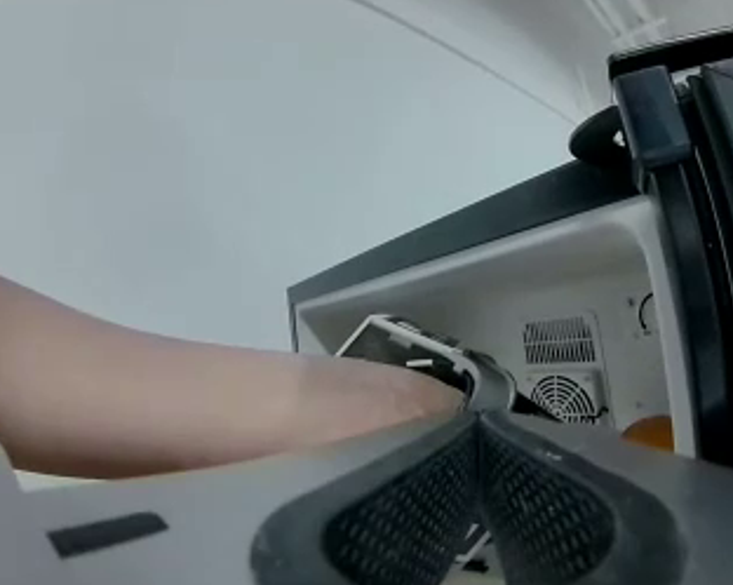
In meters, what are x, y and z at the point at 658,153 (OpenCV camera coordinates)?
(0.053, -0.025, 0.047)

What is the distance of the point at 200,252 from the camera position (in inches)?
24.67

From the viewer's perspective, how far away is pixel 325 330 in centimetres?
39.7

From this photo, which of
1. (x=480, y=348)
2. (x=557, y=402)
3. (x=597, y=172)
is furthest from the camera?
(x=480, y=348)

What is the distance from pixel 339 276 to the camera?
11.48 inches

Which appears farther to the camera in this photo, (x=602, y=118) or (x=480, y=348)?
(x=480, y=348)

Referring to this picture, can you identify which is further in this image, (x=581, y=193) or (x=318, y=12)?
(x=318, y=12)

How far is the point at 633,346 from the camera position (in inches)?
9.84

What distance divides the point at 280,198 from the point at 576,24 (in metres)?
2.50

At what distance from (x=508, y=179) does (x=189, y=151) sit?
0.95m

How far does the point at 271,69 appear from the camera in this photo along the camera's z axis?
70.6 centimetres

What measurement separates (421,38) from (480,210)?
3.657 ft

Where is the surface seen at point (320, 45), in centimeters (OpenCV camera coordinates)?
(-14.8, -58.8, 77.0)

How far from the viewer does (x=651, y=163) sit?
0.05 meters

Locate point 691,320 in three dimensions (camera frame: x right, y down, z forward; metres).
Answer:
(0.060, 0.008, 0.049)

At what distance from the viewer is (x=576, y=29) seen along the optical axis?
1696mm

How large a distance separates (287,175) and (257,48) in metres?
0.30

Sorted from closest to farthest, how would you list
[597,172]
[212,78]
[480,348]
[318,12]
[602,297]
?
[597,172]
[602,297]
[480,348]
[212,78]
[318,12]

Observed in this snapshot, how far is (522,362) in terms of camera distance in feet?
1.19

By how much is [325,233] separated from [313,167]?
0.14 meters

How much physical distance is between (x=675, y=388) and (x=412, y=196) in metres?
0.84

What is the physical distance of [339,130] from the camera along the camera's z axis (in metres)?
0.79

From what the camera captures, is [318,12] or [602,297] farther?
[318,12]
